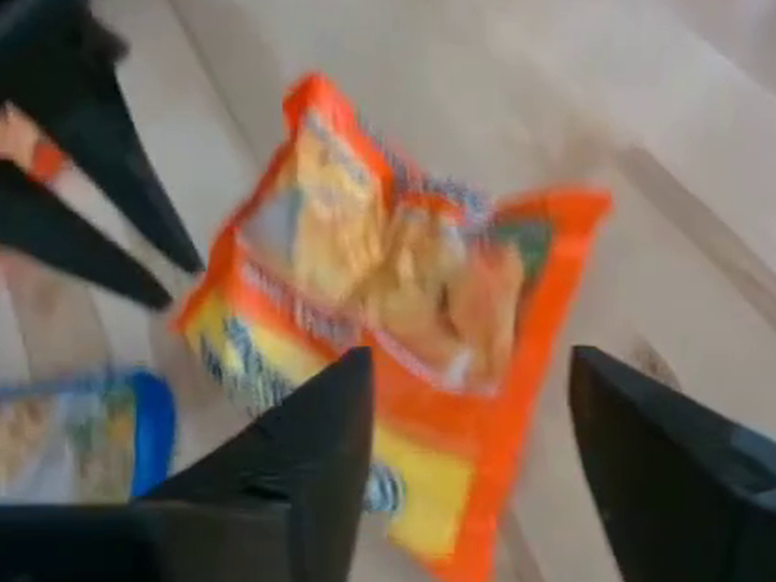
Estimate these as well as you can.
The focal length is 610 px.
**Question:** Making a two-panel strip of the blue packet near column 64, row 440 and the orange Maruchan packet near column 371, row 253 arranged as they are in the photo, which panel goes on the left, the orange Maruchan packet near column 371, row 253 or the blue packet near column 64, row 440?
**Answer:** the blue packet

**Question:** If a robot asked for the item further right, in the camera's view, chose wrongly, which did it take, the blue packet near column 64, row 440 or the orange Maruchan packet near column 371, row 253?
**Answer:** the blue packet

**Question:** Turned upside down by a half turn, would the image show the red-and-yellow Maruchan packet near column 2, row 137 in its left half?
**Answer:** no

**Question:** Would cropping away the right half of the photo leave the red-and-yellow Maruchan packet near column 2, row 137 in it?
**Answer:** yes

